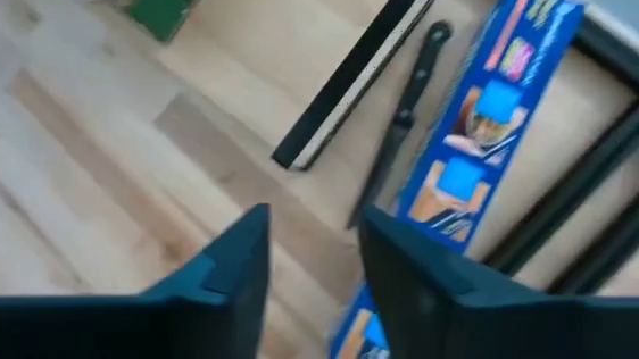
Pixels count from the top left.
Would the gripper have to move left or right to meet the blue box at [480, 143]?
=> The answer is right.
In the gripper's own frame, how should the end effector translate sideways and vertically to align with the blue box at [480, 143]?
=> Go 0.143 m right and 0.036 m down.
